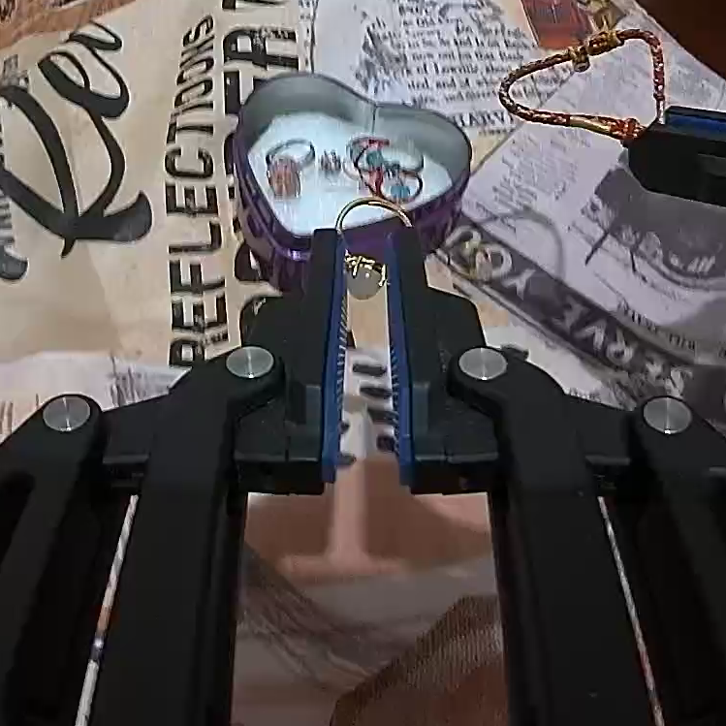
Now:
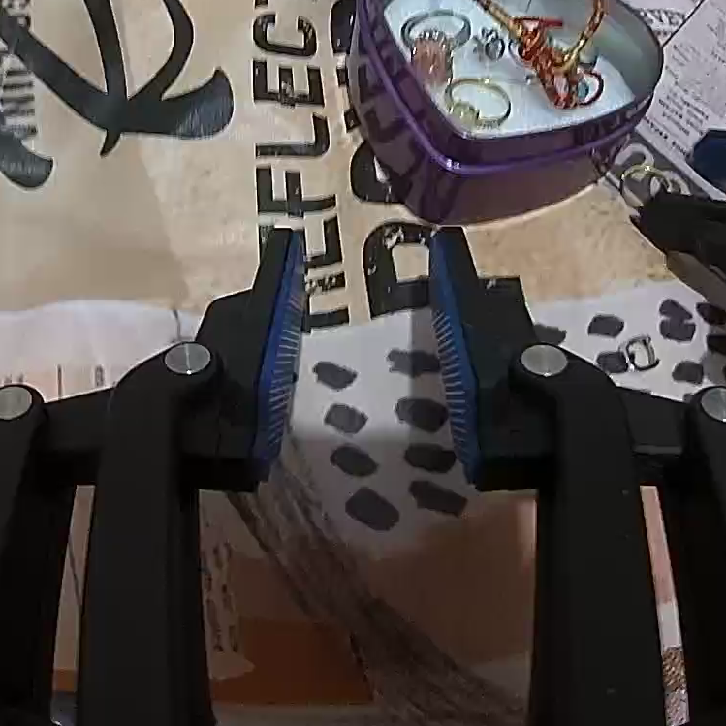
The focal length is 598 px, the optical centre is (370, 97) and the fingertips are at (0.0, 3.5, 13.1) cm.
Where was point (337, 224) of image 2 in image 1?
[224, 298]
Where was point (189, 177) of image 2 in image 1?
[123, 270]
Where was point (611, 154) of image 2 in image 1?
[439, 236]
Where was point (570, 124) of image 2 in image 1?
[392, 217]
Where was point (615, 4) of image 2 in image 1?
[441, 120]
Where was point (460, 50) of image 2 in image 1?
[308, 169]
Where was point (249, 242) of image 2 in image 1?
[164, 313]
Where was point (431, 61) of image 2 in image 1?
[280, 180]
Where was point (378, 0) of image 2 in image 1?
[248, 137]
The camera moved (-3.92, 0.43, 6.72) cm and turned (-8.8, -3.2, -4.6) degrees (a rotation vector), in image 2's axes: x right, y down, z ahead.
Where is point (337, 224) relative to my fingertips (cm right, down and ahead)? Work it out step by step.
Match in image 1: (224, 298)
Lens distortion: too large to triangulate
Estimated depth ≈ 16.2 cm
Right of the camera = (x - centre x) × depth / focal length = (337 - 370) × 16.2 / 598 = -0.9 cm
Down from the camera = (y - centre y) × depth / focal length = (224 - 97) × 16.2 / 598 = 3.4 cm
Offset = (right, down, depth) - fingertips = (-0.9, 3.4, 16.2) - (0.0, 3.5, 13.1) = (-0.9, -0.1, 3.1) cm
Would closing now pinch that exact spot? no
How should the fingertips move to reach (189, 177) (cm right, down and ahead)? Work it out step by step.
Match in image 1: (123, 270)
Lens distortion: too large to triangulate
Estimated depth ≈ 16.9 cm
Right of the camera ≈ -5.3 cm
Down from the camera ≈ 2.4 cm
Offset = (right, down, depth) - fingertips = (-5.3, 2.4, 16.9) - (0.0, 3.5, 13.1) = (-5.3, -1.1, 3.8) cm
Would closing now pinch that exact spot? no
